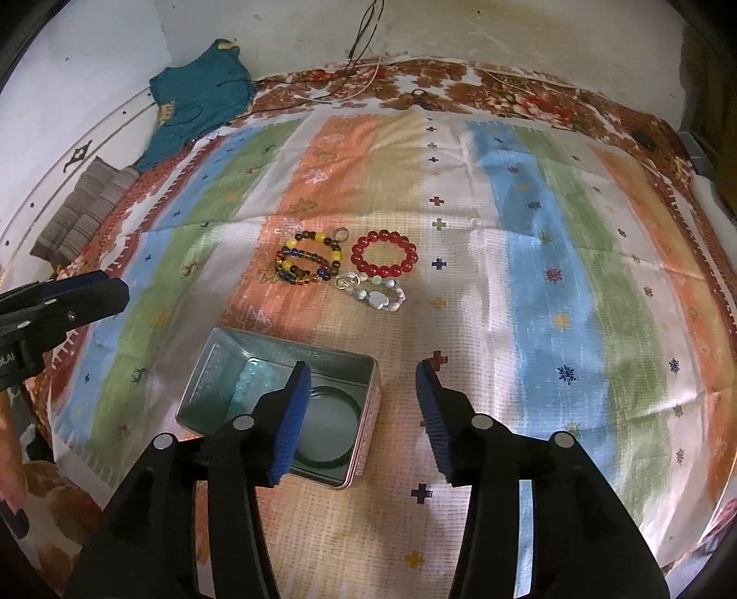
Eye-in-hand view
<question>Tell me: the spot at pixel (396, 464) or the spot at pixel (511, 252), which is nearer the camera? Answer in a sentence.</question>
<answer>Of the spot at pixel (396, 464) and the spot at pixel (511, 252), the lower depth value goes to the spot at pixel (396, 464).</answer>
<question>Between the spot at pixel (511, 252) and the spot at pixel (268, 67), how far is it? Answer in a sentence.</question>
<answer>A string stretched from the spot at pixel (268, 67) to the spot at pixel (511, 252) would measure 108.3 centimetres.</answer>
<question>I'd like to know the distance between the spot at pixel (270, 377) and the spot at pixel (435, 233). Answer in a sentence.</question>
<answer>The distance of the spot at pixel (270, 377) from the spot at pixel (435, 233) is about 24.2 centimetres.</answer>
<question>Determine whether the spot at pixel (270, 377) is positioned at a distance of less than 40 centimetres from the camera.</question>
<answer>Yep.</answer>
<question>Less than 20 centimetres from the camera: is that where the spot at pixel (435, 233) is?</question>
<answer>Nope.</answer>
